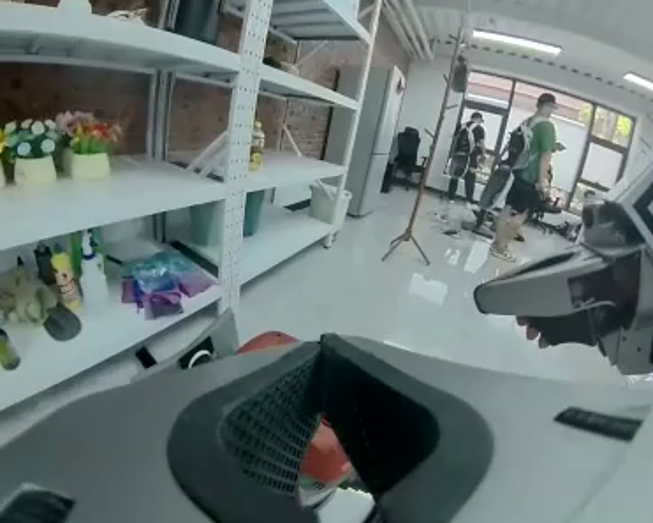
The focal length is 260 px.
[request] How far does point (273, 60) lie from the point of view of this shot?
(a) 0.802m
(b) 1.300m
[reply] (a) 0.802m
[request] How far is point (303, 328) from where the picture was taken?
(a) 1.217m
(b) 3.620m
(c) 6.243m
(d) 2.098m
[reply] (a) 1.217m
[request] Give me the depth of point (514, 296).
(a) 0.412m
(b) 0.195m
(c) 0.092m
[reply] (b) 0.195m
